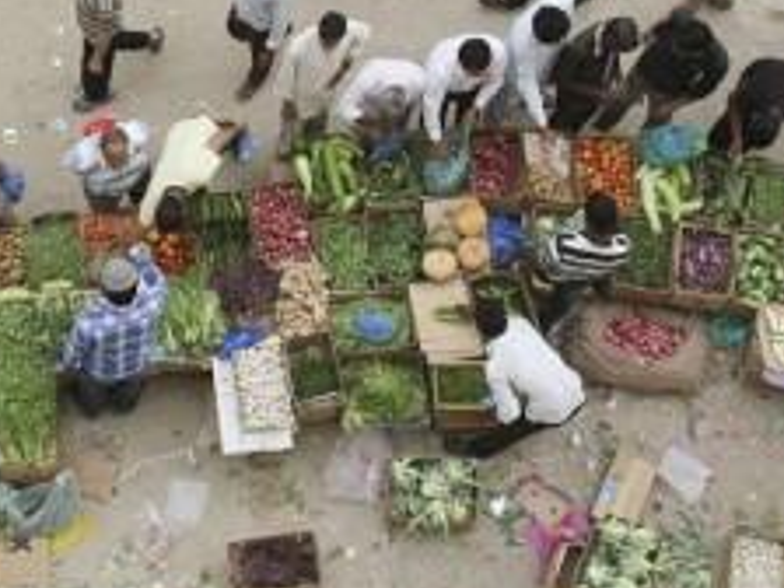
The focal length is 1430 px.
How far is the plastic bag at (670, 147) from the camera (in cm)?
885.9
